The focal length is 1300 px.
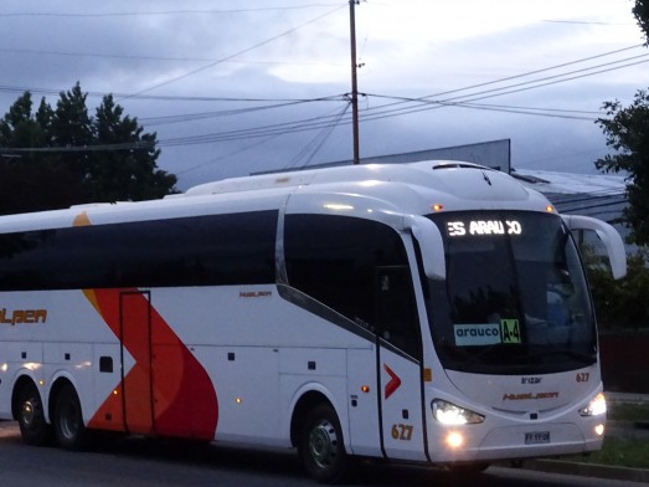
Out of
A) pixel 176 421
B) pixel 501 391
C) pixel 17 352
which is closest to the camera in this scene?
pixel 501 391

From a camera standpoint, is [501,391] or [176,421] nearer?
[501,391]

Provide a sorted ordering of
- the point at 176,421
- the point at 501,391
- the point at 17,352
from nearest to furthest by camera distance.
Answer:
the point at 501,391 < the point at 176,421 < the point at 17,352

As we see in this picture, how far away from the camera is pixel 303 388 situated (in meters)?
16.6

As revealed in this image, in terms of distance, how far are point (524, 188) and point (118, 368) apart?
7261mm

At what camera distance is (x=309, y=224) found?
16.7 metres

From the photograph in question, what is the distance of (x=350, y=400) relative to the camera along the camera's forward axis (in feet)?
51.9

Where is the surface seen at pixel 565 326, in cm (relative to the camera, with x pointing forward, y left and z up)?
(1552, -286, -98)

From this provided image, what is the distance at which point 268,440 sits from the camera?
1718 cm

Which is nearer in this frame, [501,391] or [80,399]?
[501,391]

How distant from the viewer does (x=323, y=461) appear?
16184 millimetres

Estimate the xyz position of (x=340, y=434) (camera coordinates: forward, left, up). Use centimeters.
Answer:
(1599, -20, -234)

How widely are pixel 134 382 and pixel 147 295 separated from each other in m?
1.37

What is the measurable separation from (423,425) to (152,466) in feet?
18.4

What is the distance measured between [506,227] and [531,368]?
5.71ft

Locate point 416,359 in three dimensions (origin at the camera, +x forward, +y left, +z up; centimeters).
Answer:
(1494, -105, -133)

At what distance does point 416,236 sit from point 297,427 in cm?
363

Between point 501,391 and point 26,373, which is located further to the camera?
point 26,373

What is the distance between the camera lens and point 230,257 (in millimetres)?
17890

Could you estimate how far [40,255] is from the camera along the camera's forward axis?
21.6 metres

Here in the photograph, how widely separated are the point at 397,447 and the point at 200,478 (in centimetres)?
335

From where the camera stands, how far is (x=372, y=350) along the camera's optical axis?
15.6m

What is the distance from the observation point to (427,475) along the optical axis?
17418 millimetres
